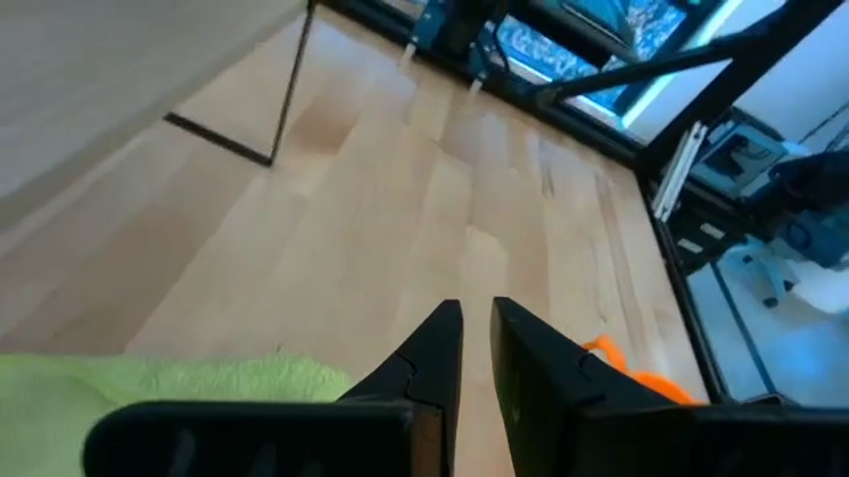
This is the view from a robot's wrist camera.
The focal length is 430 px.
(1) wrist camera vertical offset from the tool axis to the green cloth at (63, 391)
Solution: down by 0.081 m
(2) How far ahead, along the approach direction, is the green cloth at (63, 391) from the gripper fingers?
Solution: 0.069 m
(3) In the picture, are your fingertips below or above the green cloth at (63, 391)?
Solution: above
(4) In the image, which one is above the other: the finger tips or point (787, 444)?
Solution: the finger tips
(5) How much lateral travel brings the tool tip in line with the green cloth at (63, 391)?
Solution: left by 0.185 m
